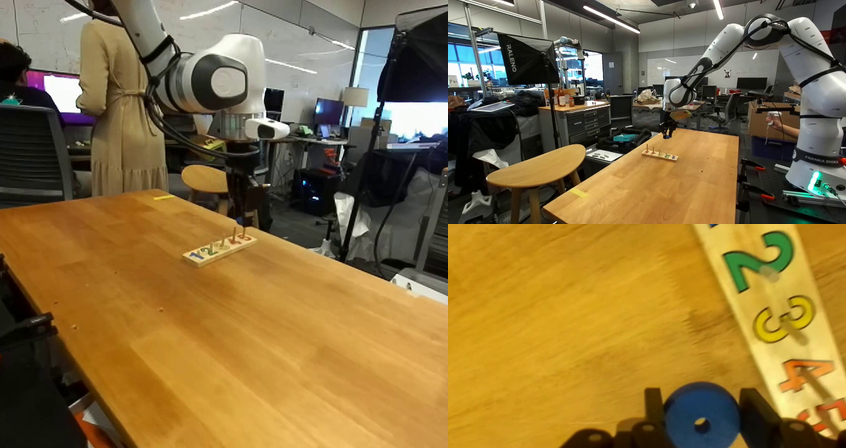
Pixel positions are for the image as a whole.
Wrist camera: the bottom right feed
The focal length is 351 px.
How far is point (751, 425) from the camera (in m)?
0.154
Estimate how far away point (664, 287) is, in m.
0.237
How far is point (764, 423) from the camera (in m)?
0.140
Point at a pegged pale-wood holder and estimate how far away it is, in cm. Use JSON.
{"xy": [768, 288], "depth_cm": 23.4}
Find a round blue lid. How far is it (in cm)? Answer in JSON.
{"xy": [689, 423], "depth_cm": 16.3}
